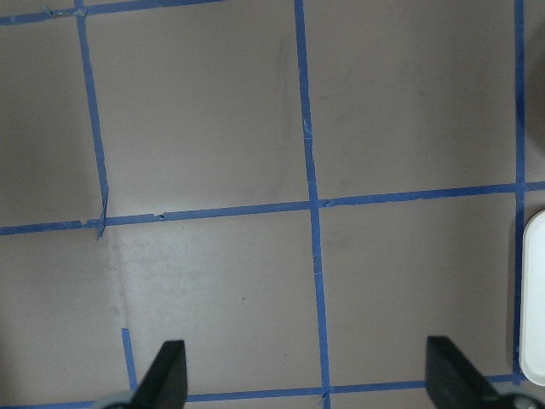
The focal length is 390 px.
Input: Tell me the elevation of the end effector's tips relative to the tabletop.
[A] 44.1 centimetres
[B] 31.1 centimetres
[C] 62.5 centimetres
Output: [B] 31.1 centimetres
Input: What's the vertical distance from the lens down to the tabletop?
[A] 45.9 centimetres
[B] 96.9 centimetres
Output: [A] 45.9 centimetres
